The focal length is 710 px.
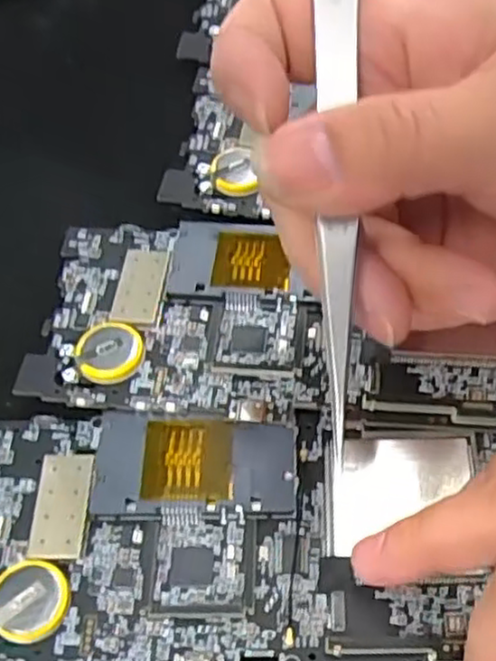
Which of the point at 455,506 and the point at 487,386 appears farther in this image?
the point at 487,386

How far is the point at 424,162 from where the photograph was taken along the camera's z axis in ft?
0.491

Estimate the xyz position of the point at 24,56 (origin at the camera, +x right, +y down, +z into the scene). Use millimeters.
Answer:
(-100, -123, 339)

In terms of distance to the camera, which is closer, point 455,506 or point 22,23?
point 455,506

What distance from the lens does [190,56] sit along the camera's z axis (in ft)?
0.958

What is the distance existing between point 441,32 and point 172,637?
16.0 cm

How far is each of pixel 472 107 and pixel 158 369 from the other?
11.6 centimetres

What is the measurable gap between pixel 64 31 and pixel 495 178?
258 mm

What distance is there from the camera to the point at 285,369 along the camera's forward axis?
0.702ft

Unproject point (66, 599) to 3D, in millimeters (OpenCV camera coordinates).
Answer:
(-48, 71, 184)

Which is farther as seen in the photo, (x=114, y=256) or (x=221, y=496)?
(x=114, y=256)

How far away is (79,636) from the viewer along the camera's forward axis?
0.179 m

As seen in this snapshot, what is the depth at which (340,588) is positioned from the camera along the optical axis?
0.595 ft

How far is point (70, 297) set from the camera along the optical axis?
0.236m

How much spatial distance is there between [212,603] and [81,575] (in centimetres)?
3.6

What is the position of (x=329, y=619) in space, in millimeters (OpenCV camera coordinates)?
(21, 75, 178)

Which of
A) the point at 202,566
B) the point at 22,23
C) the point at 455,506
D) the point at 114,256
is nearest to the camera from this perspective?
the point at 455,506

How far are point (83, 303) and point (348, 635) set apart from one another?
0.428 ft

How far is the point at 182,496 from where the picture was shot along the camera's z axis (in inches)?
7.72

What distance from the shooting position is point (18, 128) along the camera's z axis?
1.087 feet

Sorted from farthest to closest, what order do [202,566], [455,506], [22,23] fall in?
[22,23] → [202,566] → [455,506]

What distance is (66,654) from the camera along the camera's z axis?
0.177 m
